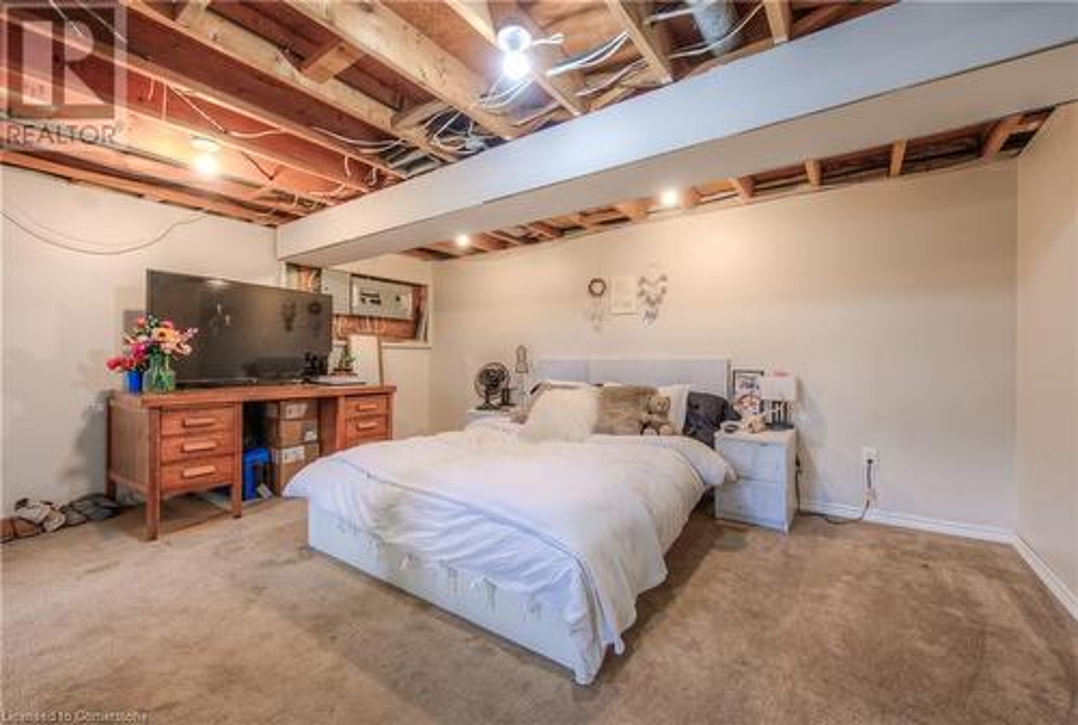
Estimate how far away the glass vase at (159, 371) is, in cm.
298.2
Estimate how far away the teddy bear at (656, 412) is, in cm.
313.9
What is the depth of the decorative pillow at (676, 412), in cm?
336.3
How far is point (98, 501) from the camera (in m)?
3.125
